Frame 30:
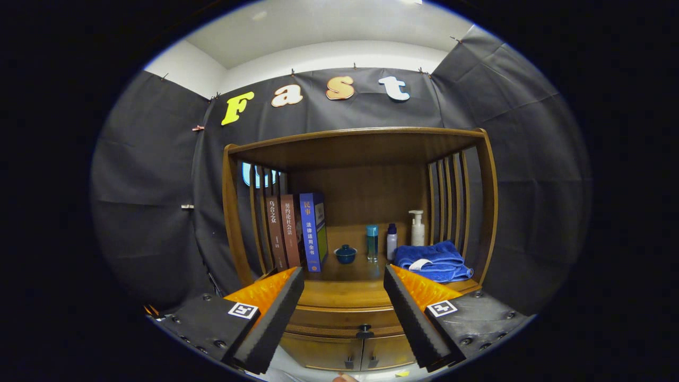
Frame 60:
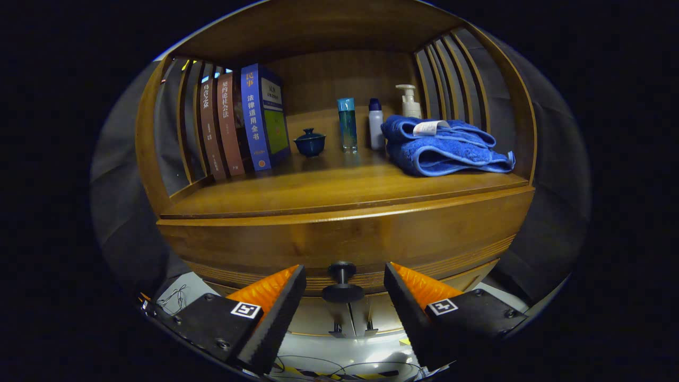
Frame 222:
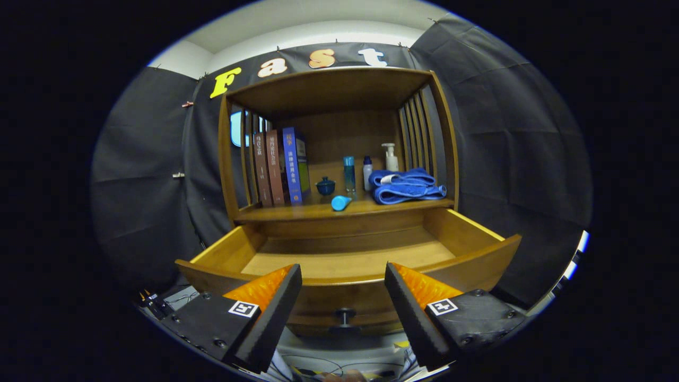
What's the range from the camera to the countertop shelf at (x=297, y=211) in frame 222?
Approximately 40.9cm.
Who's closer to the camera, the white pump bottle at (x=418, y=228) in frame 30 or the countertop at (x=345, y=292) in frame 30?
The countertop is nearer the lens.
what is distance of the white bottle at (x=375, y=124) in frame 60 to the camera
Roughly 37.5cm from the viewpoint.
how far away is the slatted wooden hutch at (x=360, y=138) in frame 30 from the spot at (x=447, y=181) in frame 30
roughly 36.3cm
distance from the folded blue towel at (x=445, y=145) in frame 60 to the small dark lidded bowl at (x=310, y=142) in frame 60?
It comes to 28.1cm.
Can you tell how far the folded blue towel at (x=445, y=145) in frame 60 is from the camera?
Looks like 16.4cm.
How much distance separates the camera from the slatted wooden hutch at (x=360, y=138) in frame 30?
That's 33.1cm.
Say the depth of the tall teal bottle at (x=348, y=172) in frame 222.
Approximately 60.6cm.
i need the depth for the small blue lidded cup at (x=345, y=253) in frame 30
The depth is 56.6cm.
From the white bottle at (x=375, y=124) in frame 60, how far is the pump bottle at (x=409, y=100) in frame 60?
That's roughly 11.9cm.
